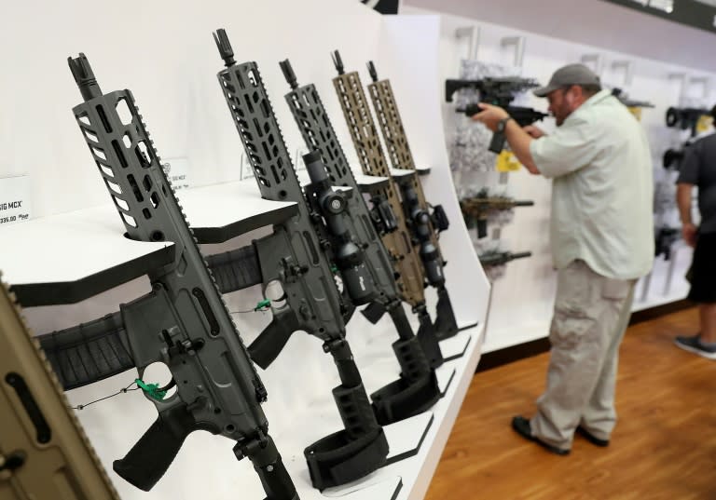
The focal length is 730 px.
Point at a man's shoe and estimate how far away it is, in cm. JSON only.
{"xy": [528, 435], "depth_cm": 354.9}
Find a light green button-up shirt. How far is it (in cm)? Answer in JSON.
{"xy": [600, 189], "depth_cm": 308.6}
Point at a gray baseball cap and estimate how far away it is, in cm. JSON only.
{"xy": [568, 78], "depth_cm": 315.4}
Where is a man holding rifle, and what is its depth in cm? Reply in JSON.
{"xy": [585, 246], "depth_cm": 315.3}
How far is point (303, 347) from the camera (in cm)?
256.3
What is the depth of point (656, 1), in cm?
417.6
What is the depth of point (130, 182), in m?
1.712
